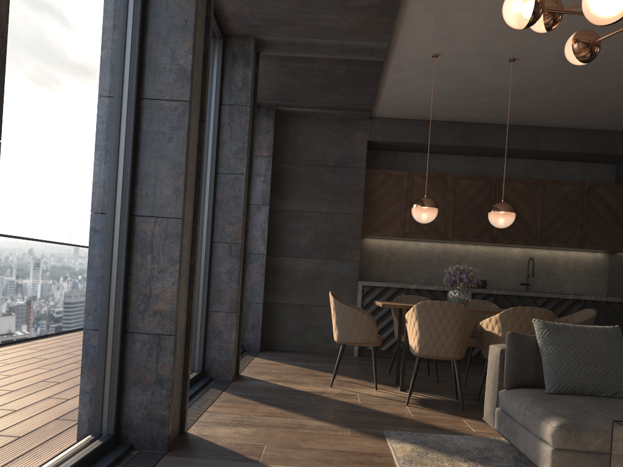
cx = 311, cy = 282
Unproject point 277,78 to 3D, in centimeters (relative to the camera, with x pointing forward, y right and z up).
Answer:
(562, -35, 213)

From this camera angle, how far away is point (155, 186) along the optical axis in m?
2.75

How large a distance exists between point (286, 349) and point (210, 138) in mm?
3193

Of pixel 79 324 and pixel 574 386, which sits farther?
pixel 574 386

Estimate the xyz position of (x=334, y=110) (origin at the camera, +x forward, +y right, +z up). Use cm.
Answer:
(656, 29, 210)

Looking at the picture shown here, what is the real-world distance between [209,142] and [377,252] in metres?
3.42

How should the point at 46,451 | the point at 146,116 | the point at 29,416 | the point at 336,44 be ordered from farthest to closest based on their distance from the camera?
the point at 336,44
the point at 146,116
the point at 46,451
the point at 29,416

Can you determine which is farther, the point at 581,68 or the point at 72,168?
the point at 581,68

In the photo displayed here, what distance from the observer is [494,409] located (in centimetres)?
341

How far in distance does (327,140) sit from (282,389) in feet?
11.9

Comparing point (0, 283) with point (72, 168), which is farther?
point (72, 168)

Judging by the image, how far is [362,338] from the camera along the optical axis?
4677mm

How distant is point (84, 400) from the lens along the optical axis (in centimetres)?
243

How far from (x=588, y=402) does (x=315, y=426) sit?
1.58 meters

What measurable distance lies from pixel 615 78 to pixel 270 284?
435cm

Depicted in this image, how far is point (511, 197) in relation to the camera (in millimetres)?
6954

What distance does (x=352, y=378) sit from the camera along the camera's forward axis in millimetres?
5215

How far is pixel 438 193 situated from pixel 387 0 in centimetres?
337

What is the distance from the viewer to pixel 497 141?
682 centimetres

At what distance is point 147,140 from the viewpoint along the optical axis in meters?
2.75

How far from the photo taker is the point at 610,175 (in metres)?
7.26

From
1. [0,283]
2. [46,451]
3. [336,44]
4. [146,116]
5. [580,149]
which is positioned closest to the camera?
[0,283]

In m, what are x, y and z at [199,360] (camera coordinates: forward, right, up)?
(4.62, -0.96, -0.67)
